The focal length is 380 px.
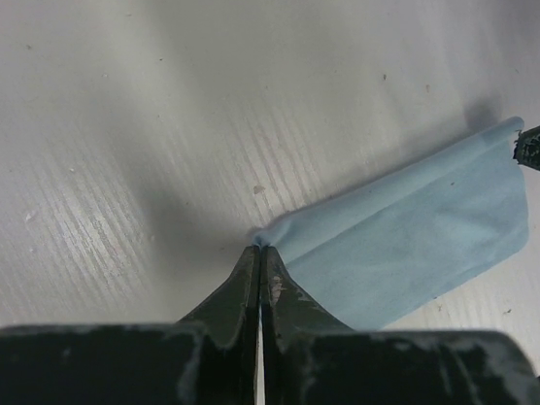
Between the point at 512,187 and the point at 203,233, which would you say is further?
the point at 512,187

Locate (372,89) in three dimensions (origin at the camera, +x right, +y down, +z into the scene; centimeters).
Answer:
(4.2, -4.6, 15.4)

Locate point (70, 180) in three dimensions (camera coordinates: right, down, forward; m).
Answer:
(-0.070, -0.008, 0.131)

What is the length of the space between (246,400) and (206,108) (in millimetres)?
104

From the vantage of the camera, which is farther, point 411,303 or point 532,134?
point 411,303

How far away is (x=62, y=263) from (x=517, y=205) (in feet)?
0.646

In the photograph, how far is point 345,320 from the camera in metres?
0.164

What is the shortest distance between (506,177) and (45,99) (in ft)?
0.631

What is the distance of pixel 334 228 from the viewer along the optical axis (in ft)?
0.514

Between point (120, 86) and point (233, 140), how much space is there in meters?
0.044

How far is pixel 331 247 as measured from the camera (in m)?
0.158

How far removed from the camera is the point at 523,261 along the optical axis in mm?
184

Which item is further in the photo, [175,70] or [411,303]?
[411,303]

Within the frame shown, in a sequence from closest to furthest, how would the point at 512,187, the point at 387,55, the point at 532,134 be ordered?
the point at 532,134 < the point at 387,55 < the point at 512,187

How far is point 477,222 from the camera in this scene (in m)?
0.174

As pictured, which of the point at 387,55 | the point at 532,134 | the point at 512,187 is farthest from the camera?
the point at 512,187

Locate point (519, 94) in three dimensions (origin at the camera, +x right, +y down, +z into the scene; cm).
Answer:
(11.3, -4.9, 17.1)

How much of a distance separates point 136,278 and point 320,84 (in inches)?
4.05

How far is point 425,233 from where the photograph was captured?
16.8 centimetres

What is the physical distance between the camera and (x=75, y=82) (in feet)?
0.421

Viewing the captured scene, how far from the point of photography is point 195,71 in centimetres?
13.7

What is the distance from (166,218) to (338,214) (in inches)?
2.69

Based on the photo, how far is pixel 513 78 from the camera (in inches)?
6.68
